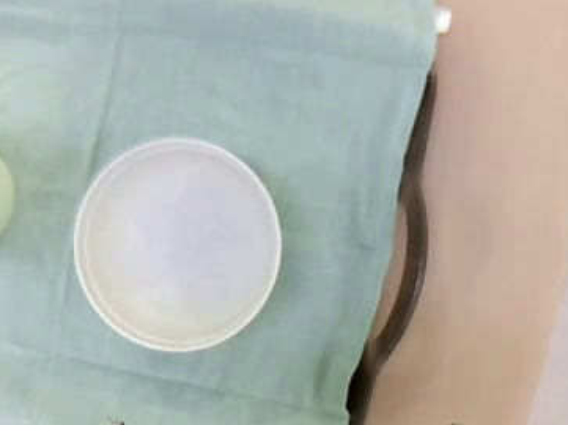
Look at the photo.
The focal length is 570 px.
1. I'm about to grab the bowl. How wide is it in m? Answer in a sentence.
Edge to edge, the bowl spans 0.118 m.
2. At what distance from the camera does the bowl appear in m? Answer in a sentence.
From the viewpoint of this photo, the bowl is 0.344 m away.
